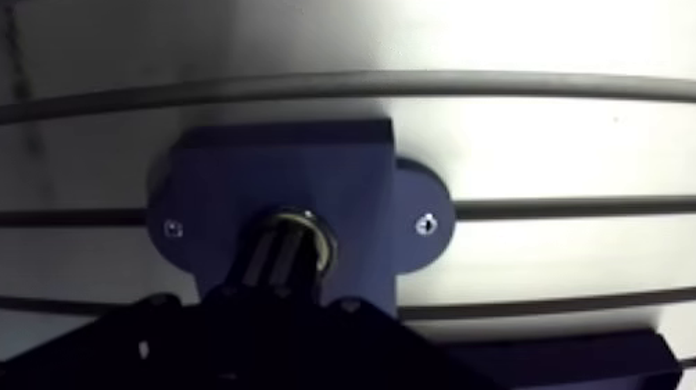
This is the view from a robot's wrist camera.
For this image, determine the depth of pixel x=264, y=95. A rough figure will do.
Around 0.19m
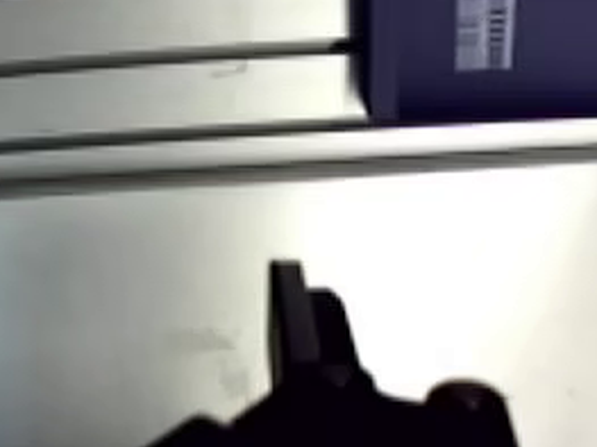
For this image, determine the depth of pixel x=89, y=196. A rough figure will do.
Around 0.53m
